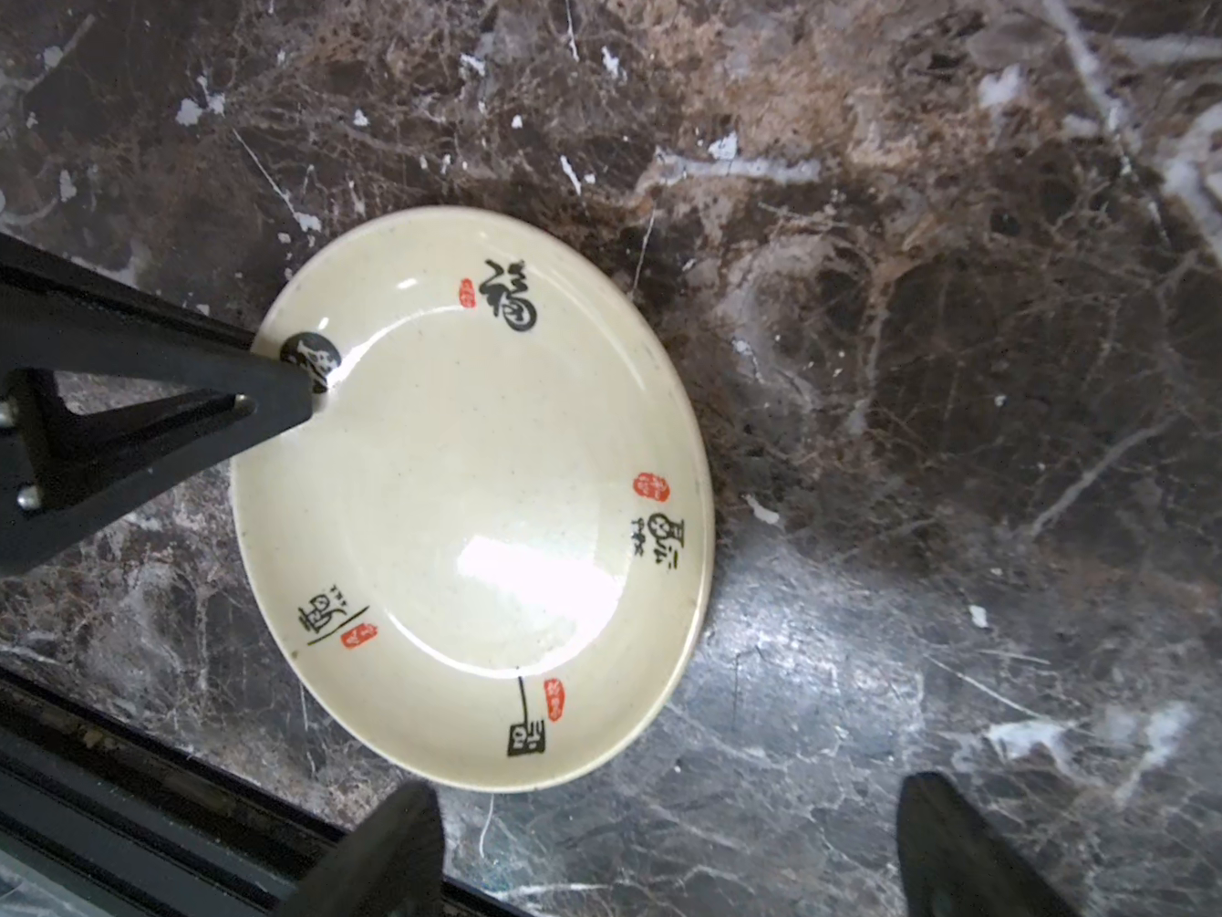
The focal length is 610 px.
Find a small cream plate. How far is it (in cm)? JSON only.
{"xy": [474, 504], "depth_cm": 18.1}
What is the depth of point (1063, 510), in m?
0.142
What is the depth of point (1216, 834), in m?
0.142
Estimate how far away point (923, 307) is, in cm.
14.4
